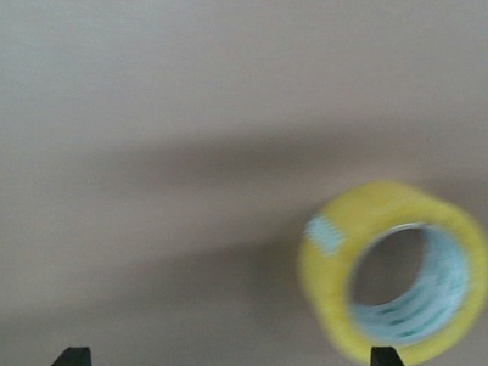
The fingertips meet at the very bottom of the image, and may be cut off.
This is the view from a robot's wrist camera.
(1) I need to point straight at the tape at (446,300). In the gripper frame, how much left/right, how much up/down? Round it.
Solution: right 0.13 meters; down 0.03 meters
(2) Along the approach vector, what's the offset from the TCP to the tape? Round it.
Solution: roughly 0.14 meters
